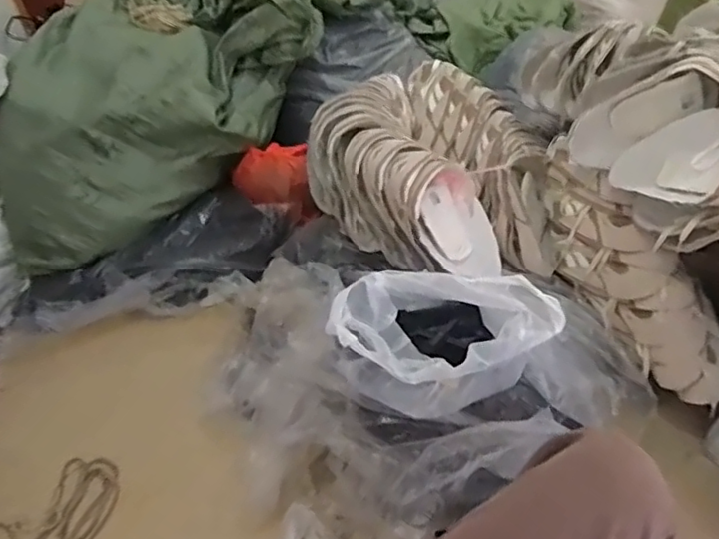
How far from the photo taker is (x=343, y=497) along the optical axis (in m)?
0.84

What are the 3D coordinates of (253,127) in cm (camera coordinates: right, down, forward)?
(-21.9, -29.8, 127.1)

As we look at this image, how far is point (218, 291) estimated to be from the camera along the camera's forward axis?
1.19 metres

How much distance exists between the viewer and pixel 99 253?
1147 millimetres

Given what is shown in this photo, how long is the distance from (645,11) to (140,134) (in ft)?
5.05

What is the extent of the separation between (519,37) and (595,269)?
82.6 cm

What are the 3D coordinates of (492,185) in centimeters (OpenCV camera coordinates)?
(23.8, -15.1, 107.2)

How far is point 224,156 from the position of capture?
120.9cm

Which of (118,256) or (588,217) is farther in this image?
(118,256)

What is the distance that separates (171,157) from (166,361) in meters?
0.39

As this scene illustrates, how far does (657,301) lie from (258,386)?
61.8cm

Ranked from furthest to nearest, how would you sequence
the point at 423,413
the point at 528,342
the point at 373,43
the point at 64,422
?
the point at 373,43
the point at 64,422
the point at 423,413
the point at 528,342

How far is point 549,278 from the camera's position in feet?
3.33

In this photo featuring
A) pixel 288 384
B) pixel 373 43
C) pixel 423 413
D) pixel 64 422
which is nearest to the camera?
pixel 423 413

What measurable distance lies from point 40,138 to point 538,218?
0.92 metres

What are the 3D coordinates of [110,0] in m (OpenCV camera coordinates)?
(-0.589, -0.641, 1.449)

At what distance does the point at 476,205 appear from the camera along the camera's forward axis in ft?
3.52

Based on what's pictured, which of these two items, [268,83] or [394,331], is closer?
[394,331]

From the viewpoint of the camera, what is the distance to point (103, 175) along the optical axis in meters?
1.12

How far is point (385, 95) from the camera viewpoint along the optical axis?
115.2 centimetres

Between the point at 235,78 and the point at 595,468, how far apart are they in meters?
1.06

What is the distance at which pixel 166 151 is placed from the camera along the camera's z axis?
3.856ft

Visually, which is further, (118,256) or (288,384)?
(118,256)
